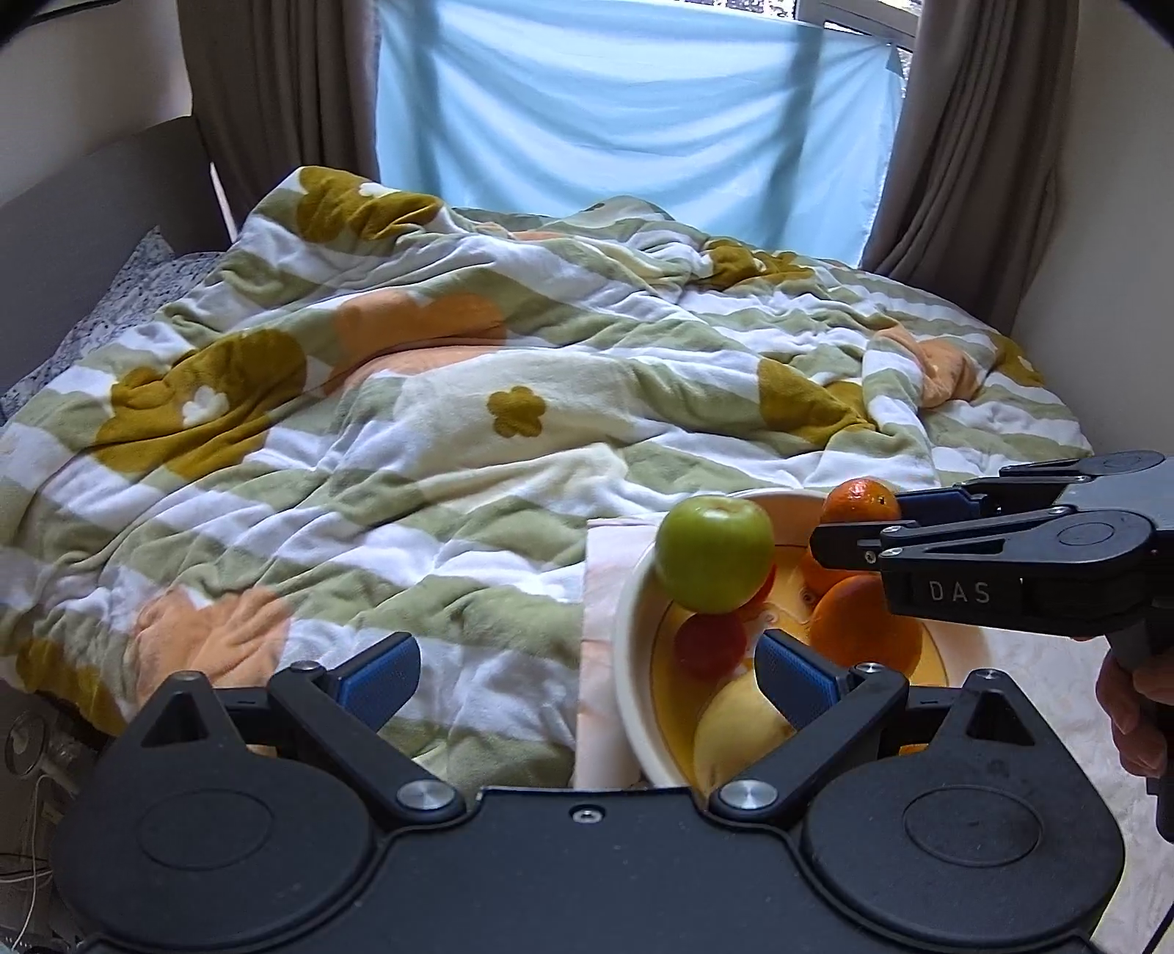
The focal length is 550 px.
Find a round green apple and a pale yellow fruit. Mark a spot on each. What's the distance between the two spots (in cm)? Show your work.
Round green apple: pixel (715, 544), depth ≈ 20.0 cm
Pale yellow fruit: pixel (739, 726), depth ≈ 16.4 cm
Offset across the image ≈ 5.8 cm
Depth offset = 20.0 − 16.4 = 3.6 cm
Straight-line distance = √(offset across the image² + depth offset²) = √(5.8² + 3.6²) = 6.8 cm
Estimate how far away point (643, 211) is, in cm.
101.5
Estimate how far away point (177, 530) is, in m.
0.47
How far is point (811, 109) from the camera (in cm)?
97.2
